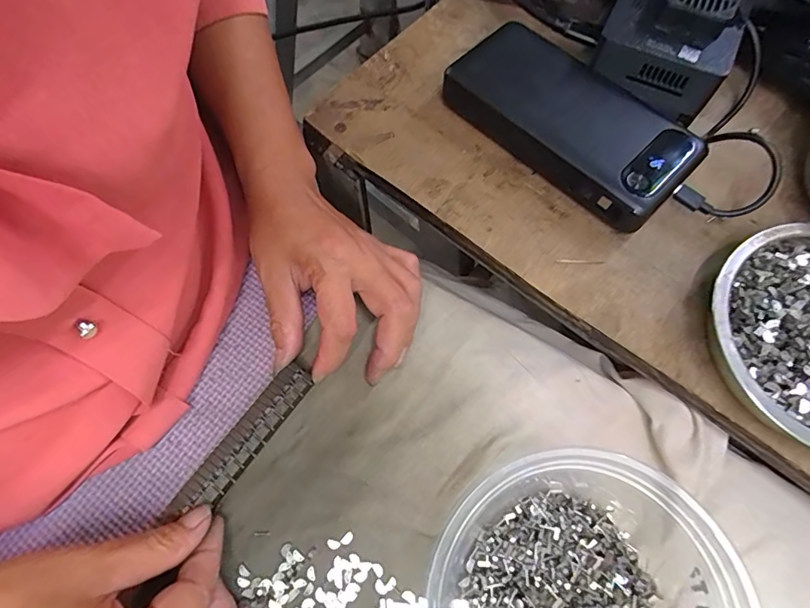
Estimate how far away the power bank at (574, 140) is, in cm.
30.1
